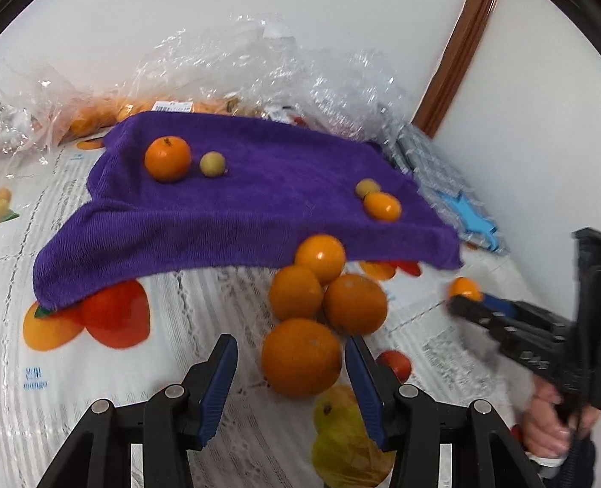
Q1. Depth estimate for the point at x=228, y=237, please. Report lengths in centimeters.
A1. 15.1

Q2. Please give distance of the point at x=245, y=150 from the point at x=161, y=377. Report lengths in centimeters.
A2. 26.2

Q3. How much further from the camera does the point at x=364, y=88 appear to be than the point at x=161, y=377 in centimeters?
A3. 27.0

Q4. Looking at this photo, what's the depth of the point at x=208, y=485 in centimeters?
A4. 6.9

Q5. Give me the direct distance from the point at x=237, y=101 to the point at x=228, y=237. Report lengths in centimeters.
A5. 29.4

